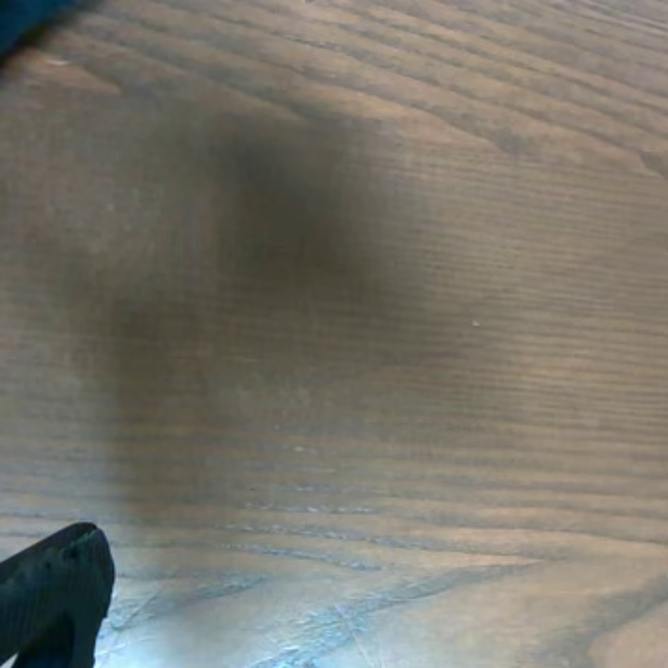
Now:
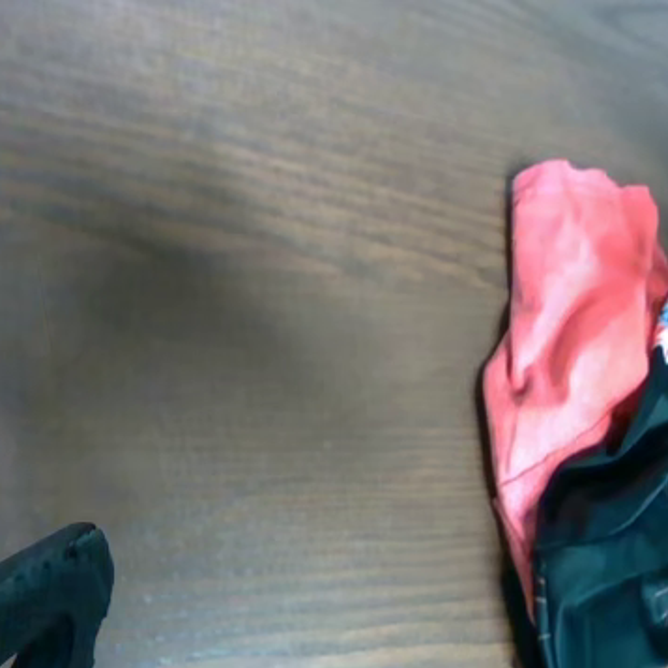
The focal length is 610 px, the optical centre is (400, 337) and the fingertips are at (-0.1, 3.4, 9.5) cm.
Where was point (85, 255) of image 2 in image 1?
[244, 116]
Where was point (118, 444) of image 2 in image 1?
[273, 304]
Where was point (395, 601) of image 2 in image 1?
[535, 485]
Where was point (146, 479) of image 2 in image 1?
[297, 338]
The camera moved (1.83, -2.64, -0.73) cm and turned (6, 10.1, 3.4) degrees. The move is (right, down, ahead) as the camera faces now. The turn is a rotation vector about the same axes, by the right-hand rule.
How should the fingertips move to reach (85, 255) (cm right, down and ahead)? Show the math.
Same point in image 1: (244, 116)
Lens distortion: small
Corrected for the turn = (244, 116) rotated by (-6, -10.1, -3.4) degrees = (118, 187)
Parallax in y = 187 - 255 = -68 px
Pixels from centre = 187 - 337 = -150 px
Depth = (focal length * move down - pixels from centre * move ahead) / parallax = (610 * (-2.64) - (-150) * (-0.73)) / (-68) = (-1610.4 - 109.5) / (-68) = -1719.9 / (-68) = 25.3 cm
Right of the camera = (x - centre x) * depth / focal length = (85 - 400) * 25.3 / 610 = -13.1 cm
Down from the camera = (y - centre y) * depth / focal length = (255 - 337) * 25.3 / 610 = -3.4 cm
From the fingertips = (right, down, depth) - fingertips = (-13.1, -3.4, 25.3) - (-0.1, 3.4, 9.5) = (-13.0, -6.8, 15.8) cm
Between the fingers? no
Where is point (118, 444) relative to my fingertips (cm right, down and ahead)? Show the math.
Same point in image 1: (273, 304)
Lens distortion: small
Corrected for the turn = (273, 304) rotated by (-6, -10.1, -3.4) degrees = (155, 379)
Parallax in y = 379 - 444 = -65 px
Pixels from centre = 379 - 337 = 42 px
Depth = (focal length * move down - pixels from centre * move ahead) / parallax = (610 * (-2.64) - 42 * (-0.73)) / (-65) = (-1610.4 - (-30.66)) / (-65) = -1579.74 / (-65) = 24.3 cm
Right of the camera = (x - centre x) * depth / focal length = (118 - 400) * 24.3 / 610 = -11.2 cm
Down from the camera = (y - centre y) * depth / focal length = (444 - 337) * 24.3 / 610 = 4.3 cm
From the fingertips = (right, down, depth) - fingertips = (-11.2, 4.3, 24.3) - (-0.1, 3.4, 9.5) = (-11.1, 0.9, 14.8) cm
Between the fingers? no
